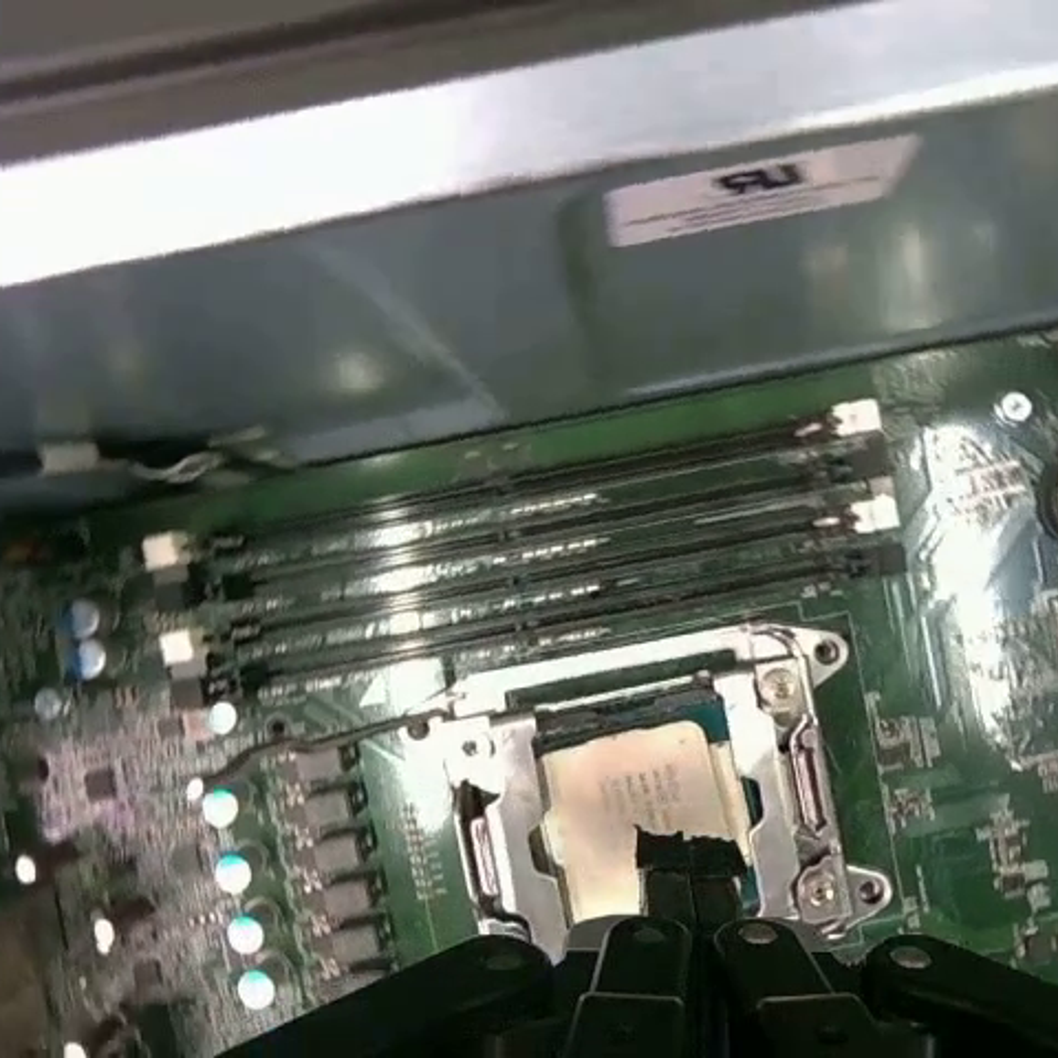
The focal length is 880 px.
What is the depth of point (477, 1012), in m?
0.099
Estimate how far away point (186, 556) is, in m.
0.185
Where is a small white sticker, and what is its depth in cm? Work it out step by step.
Location: (849, 175)
Edges: (606, 219), (907, 163)
Span in pixels = √((907 − 606)² + (219 − 163)²) = 306 px
Physical span ≈ 3.2 cm
Depth = focal length × physical span ÷ span in pixels = 880 × 3.2 ÷ 306 = 9.2 cm
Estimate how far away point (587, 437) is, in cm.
19.9
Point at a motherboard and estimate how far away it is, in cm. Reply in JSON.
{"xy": [889, 627], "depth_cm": 20.1}
